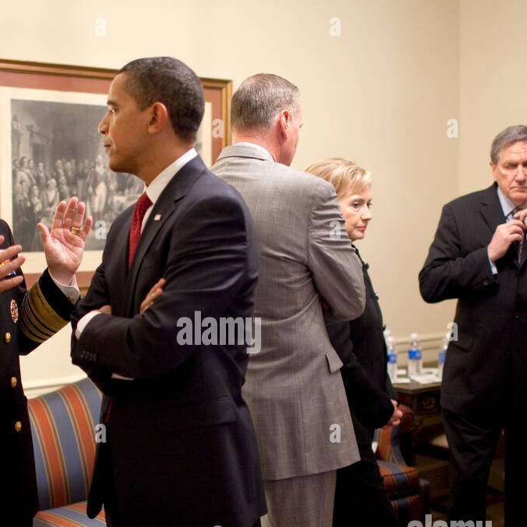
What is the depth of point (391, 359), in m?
5.09
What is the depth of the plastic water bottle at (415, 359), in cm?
518.0
